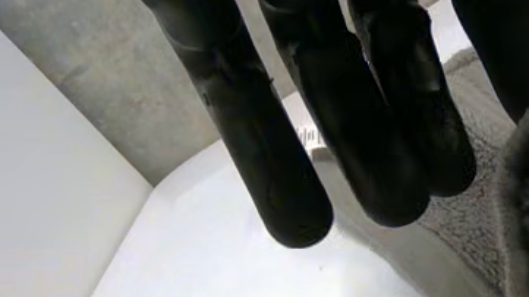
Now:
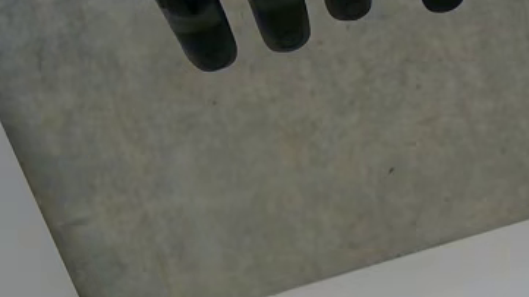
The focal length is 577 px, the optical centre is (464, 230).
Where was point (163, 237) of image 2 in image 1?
[162, 66]
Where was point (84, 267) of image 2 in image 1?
[101, 114]
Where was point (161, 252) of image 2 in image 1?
[166, 81]
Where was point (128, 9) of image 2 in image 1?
out of view
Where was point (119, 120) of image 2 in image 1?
out of view
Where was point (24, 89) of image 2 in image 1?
out of view
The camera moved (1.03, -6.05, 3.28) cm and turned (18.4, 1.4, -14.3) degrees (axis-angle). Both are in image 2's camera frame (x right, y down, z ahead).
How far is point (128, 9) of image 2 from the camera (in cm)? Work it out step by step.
Same point in image 1: out of view, so can't triangulate
Depth by eye ≈ 57.1 cm
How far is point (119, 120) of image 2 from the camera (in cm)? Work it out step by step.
Same point in image 1: out of view, so can't triangulate
Depth by eye ≈ 59.0 cm
